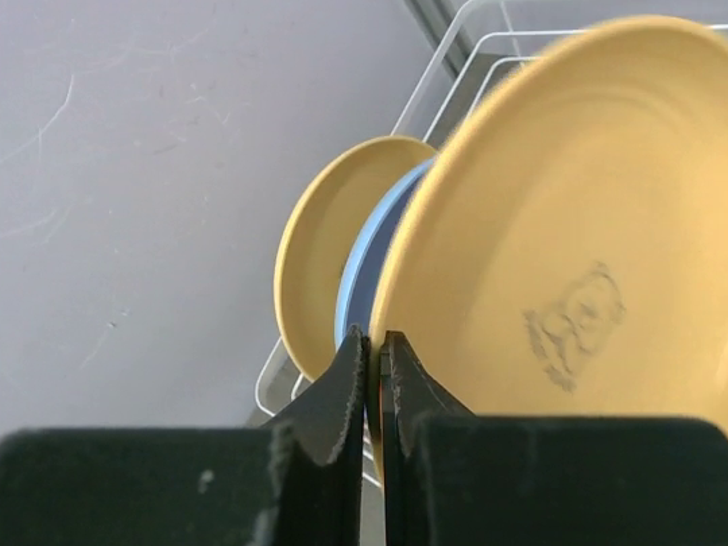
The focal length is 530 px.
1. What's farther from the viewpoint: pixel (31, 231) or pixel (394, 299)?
pixel (31, 231)
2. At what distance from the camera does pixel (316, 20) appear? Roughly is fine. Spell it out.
four hundred ninety millimetres
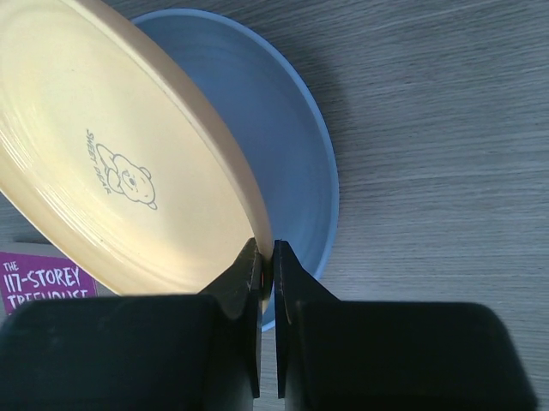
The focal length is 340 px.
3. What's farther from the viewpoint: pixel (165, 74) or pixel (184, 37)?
pixel (184, 37)
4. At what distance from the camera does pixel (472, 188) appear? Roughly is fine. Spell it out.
one hundred ninety-three millimetres
